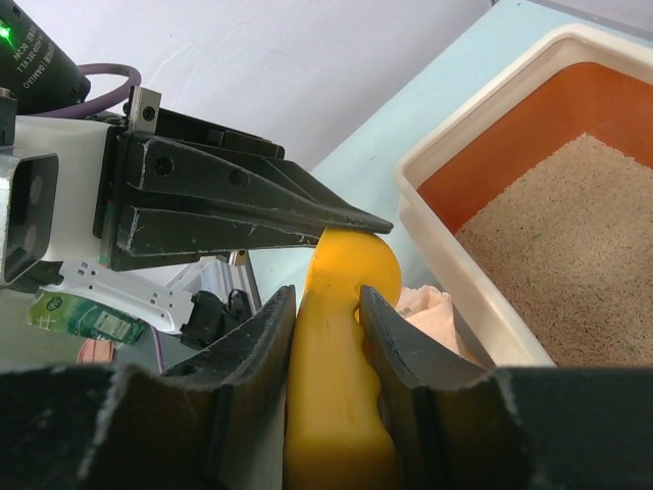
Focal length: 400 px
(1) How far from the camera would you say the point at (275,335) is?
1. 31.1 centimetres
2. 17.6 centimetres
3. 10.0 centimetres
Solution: 3
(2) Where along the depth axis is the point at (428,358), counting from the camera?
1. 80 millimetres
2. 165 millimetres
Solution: 1
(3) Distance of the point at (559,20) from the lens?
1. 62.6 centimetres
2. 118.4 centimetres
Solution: 1
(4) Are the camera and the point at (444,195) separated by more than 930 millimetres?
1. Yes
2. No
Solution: 2
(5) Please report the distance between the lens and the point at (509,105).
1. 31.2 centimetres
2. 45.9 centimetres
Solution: 2
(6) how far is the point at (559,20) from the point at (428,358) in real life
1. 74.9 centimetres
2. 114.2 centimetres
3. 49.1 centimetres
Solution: 1
